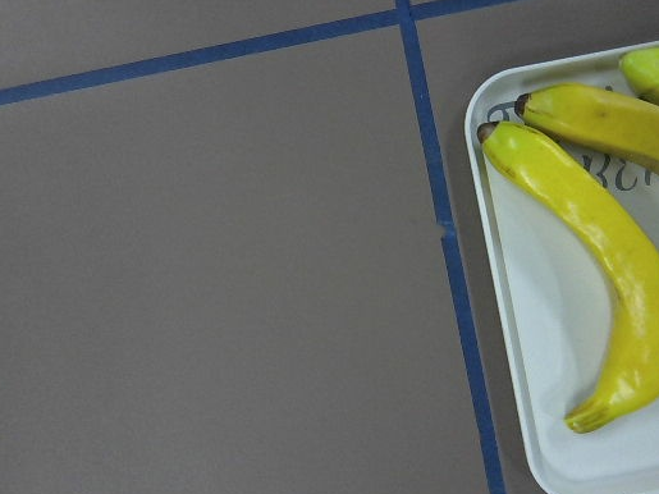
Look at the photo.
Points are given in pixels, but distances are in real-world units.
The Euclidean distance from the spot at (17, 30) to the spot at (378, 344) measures 12.0 in.
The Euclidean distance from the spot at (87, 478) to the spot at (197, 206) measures 7.4 in.
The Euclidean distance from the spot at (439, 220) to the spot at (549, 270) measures 2.9 in.
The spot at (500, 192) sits 14.6 in from the camera.
